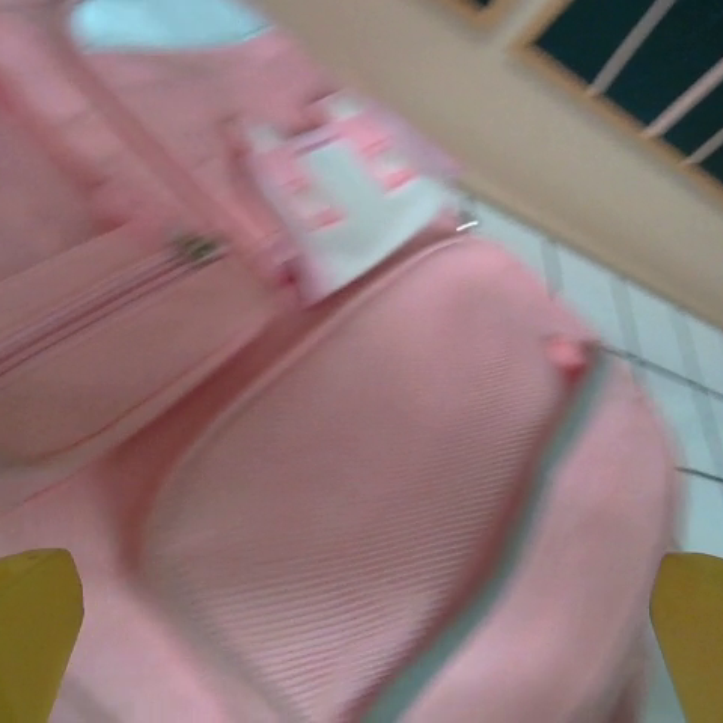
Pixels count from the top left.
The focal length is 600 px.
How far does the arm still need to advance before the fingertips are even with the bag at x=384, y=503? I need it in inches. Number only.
3.4
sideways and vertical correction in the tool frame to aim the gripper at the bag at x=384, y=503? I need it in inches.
right: 0.3; down: 2.2
